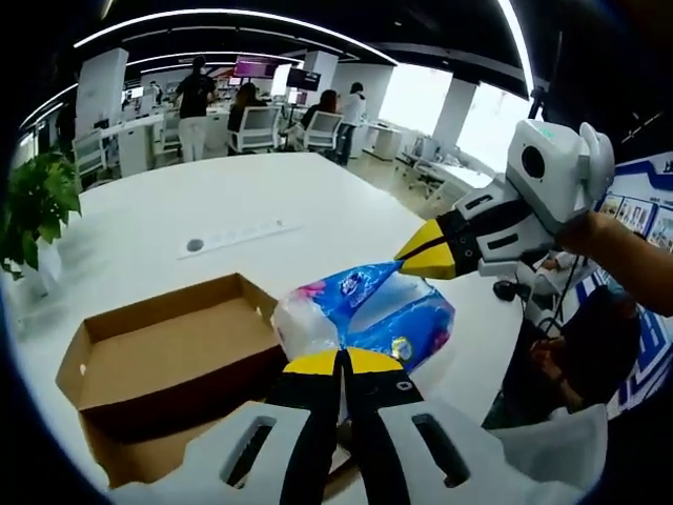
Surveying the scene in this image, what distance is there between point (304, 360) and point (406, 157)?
4.65m

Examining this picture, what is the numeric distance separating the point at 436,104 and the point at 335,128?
9.530 ft

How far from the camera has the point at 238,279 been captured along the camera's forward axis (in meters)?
0.32

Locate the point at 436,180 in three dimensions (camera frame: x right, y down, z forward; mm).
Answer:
(1583, -1207, 3451)

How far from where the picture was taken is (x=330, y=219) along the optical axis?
23.51 inches

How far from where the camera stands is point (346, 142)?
11.010 feet

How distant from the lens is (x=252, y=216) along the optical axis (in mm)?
524

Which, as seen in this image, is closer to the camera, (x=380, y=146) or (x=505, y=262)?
(x=505, y=262)

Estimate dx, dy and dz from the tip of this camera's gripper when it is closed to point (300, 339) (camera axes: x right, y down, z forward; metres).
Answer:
(-0.025, 0.005, 0.006)

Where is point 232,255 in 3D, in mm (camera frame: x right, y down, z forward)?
(-223, 8, 406)

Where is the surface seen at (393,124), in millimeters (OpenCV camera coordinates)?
(1187, -3038, 4658)

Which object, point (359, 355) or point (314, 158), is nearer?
point (359, 355)

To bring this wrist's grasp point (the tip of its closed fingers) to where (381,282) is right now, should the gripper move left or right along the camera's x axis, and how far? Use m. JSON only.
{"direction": "right", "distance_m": 0.029}

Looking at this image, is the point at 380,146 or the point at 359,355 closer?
the point at 359,355

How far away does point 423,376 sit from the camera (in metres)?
0.30

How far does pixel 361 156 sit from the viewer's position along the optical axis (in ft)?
14.33

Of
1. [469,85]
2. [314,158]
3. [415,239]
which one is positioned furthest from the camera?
[469,85]

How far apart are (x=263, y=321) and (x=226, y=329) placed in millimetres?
50

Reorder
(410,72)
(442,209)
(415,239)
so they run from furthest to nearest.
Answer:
(410,72) → (442,209) → (415,239)

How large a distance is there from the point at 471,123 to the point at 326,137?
3194 mm

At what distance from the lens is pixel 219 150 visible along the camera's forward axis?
94.54 inches

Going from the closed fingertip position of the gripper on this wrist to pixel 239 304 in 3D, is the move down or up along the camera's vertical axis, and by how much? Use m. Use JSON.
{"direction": "down", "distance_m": 0.029}

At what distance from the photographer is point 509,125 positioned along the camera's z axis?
2980 millimetres

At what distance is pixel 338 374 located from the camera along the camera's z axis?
0.295ft

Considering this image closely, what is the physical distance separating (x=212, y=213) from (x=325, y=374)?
55.0cm

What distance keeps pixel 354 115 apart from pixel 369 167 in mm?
1010

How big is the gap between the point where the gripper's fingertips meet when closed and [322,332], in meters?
0.01
